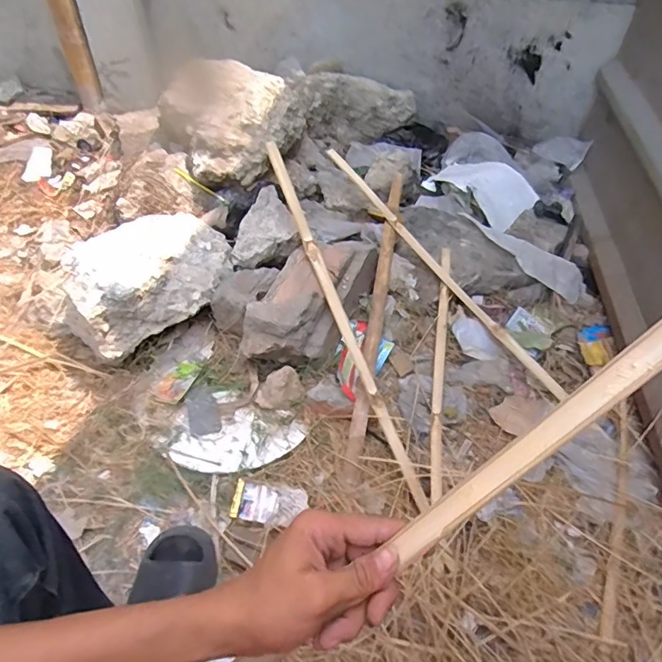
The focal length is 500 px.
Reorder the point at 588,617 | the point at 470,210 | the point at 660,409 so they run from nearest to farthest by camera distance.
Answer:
the point at 588,617 → the point at 660,409 → the point at 470,210

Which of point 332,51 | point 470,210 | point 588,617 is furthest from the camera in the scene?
point 332,51

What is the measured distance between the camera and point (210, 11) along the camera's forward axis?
1.397m

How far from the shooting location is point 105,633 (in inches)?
12.49

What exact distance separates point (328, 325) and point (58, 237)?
2.512 ft

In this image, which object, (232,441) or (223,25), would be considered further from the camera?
(223,25)

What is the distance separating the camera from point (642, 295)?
969 mm

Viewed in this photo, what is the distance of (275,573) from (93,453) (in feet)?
2.404

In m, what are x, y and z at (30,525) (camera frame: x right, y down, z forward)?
(-0.248, 0.161, 0.416)

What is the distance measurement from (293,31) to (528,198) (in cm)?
82.7

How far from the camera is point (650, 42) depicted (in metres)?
1.144

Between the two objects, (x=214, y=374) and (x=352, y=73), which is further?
(x=352, y=73)

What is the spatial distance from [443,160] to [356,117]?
0.948 ft

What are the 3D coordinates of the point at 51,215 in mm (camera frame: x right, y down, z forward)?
(-740, -307, 1334)

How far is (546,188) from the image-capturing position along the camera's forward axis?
1.402 metres

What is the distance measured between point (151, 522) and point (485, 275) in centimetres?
86.3

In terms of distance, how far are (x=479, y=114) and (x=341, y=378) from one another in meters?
1.008

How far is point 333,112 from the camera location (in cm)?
148.2

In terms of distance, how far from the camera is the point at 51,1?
1.367 metres

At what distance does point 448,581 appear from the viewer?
0.769 meters

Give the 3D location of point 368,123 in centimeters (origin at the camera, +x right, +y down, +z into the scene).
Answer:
(11.3, -61.9, 149.9)

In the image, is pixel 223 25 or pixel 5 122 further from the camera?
pixel 5 122

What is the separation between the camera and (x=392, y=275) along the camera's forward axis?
1149 mm
